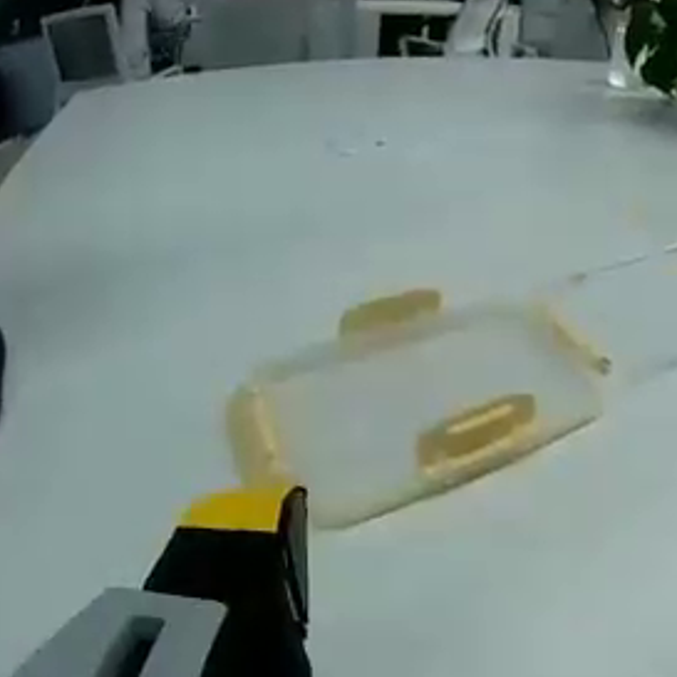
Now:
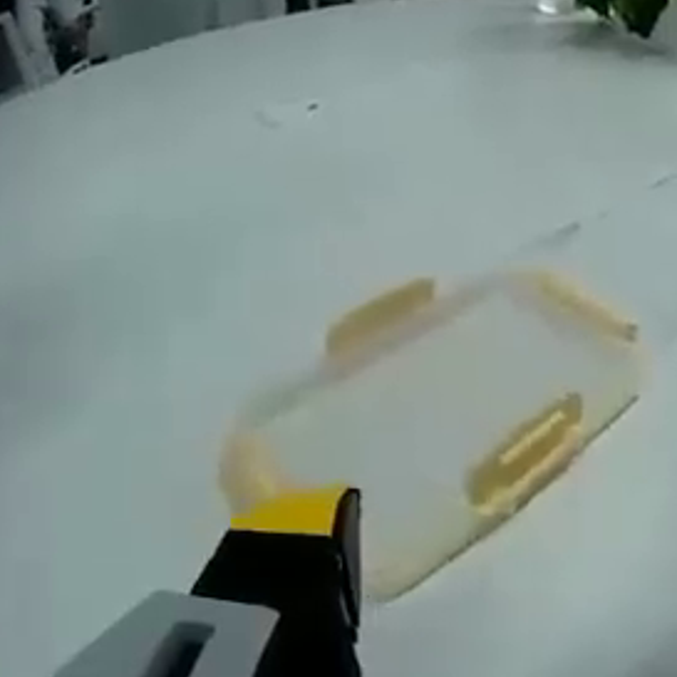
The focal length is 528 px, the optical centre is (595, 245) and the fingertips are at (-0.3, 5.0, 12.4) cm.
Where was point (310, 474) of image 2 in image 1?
[297, 427]
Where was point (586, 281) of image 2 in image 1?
[576, 320]
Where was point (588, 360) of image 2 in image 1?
[559, 381]
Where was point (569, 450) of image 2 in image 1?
[518, 445]
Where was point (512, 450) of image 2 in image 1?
[459, 425]
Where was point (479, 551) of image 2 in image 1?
[424, 507]
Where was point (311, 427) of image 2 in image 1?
[307, 394]
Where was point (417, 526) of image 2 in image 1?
[369, 488]
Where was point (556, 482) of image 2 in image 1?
[504, 469]
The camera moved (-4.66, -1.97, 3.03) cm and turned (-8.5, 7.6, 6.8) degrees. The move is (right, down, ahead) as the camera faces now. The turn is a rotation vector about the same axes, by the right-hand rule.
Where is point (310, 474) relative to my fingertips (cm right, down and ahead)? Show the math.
In image 1: (297, 427)
Lens distortion: noticeable, but triangulation still works here
Without the rotation = (297, 427) rotated by (8.5, -7.6, -6.8) degrees = (234, 393)
Disparity in y = 393 - 474 = -81 px
Pixels from centre = 393 - 245 = 148 px
Depth = (focal length * move down - pixels from centre * move ahead) / disparity = (528 * (-1.97) - 148 * 3.03) / (-81) = (-1040.16 - 448.44) / (-81) = -1488.6 / (-81) = 18.4 cm
Right of the camera ~ -12.1 cm
Down from the camera ~ 9.7 cm
From the fingertips = (right, down, depth) - fingertips = (-12.1, 9.7, 18.4) - (-0.3, 5.0, 12.4) = (-11.8, 4.7, 6.0) cm
Between the fingers? no
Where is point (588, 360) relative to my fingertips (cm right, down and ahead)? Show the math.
In image 1: (559, 381)
Lens distortion: small
Without the rotation = (559, 381) rotated by (8.5, -7.6, -6.8) degrees = (501, 309)
Disparity in x = 501 - 588 = -87 px
Pixels from centre = 501 - 595 = -94 px
Depth = (focal length * move right - pixels from centre * move ahead) / disparity = (528 * (-4.66) - (-94) * 3.03) / (-87) = (-2460.48 - (-284.82)) / (-87) = -2175.66 / (-87) = 25.0 cm
Right of the camera = (x - centre x) * depth / focal length = (588 - 595) * 25.0 / 528 = -0.3 cm
Down from the camera = (y - centre y) * depth / focal length = (360 - 245) * 25.0 / 528 = 5.4 cm
From the fingertips = (right, down, depth) - fingertips = (-0.3, 5.4, 25.0) - (-0.3, 5.0, 12.4) = (0.0, 0.4, 12.6) cm
Between the fingers? no
